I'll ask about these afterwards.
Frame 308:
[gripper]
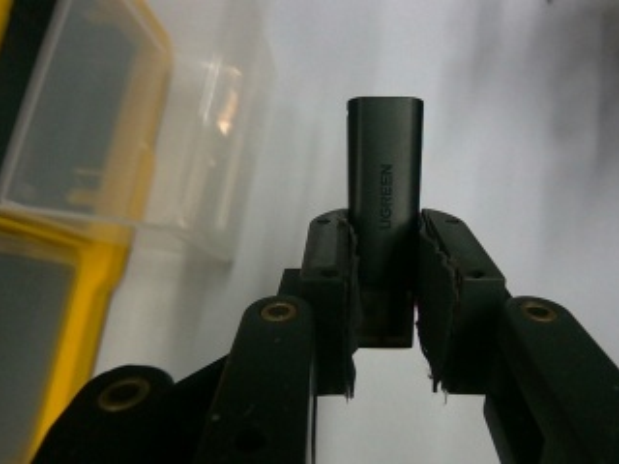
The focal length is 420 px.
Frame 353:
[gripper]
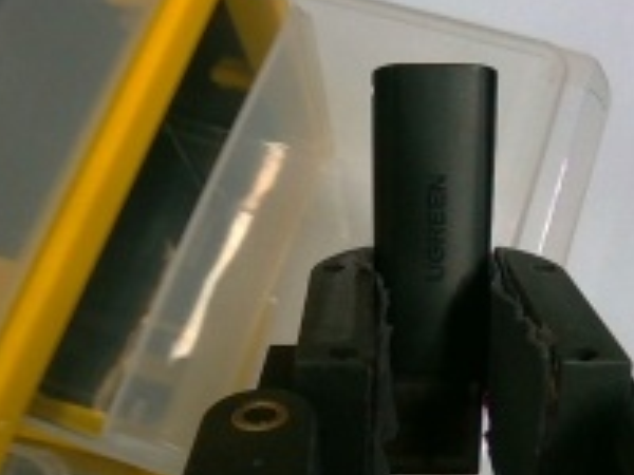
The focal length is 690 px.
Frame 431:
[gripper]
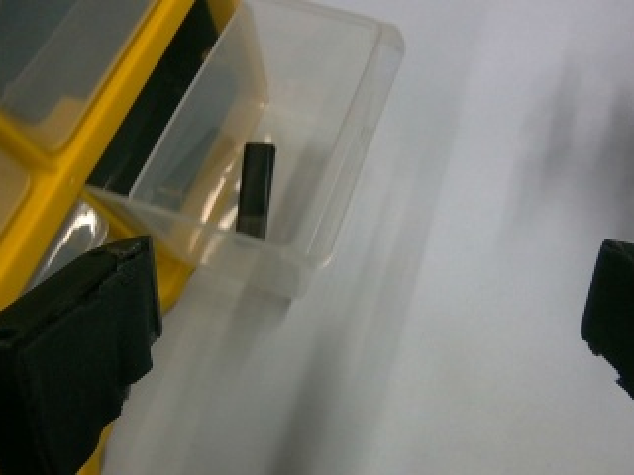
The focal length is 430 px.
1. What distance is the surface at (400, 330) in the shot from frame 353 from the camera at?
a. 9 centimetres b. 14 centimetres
a.
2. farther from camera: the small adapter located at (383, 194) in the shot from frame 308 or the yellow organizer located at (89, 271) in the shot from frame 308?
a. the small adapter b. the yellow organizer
b.
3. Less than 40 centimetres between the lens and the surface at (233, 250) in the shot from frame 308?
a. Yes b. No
a.
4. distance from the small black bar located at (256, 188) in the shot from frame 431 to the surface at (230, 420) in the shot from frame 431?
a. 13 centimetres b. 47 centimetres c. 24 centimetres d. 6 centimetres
a.
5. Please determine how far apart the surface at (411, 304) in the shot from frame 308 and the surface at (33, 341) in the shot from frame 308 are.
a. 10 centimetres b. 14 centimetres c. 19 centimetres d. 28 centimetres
c.
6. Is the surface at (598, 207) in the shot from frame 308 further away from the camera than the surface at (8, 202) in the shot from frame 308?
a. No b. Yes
b.
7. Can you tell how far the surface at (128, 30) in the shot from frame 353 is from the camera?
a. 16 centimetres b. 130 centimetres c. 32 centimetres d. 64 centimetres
a.
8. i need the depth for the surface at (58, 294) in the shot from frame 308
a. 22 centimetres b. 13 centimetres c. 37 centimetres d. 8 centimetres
a.
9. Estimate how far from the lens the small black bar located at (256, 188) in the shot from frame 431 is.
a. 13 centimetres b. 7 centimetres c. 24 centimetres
c.
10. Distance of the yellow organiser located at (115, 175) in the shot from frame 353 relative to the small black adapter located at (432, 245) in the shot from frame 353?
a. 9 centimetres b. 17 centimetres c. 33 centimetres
a.
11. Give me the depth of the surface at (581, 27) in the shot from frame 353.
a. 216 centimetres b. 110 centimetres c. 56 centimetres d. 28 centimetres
d.
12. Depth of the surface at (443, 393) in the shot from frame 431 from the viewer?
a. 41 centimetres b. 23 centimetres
b.
